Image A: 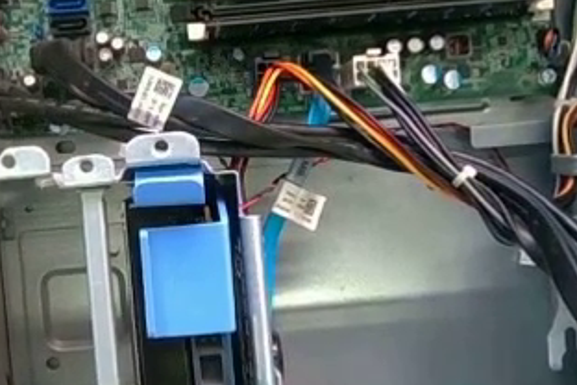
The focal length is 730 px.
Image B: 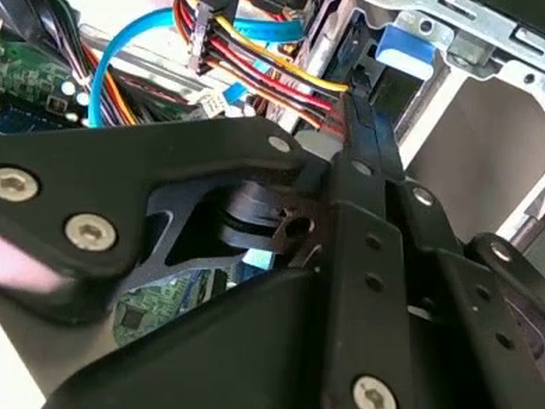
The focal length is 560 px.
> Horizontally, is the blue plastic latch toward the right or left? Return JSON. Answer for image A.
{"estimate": "left"}
